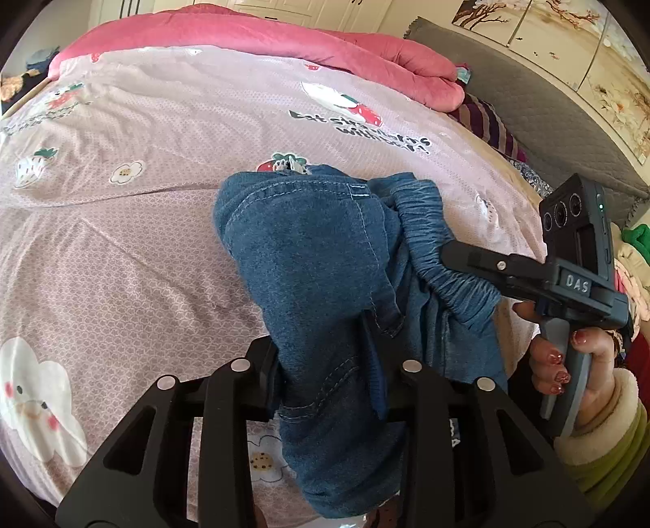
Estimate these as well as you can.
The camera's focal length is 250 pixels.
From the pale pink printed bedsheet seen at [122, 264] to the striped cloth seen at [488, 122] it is 1.31m.
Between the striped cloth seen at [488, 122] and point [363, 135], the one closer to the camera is point [363, 135].
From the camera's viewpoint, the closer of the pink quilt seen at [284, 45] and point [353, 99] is point [353, 99].
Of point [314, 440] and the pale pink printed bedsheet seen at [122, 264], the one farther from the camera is the pale pink printed bedsheet seen at [122, 264].
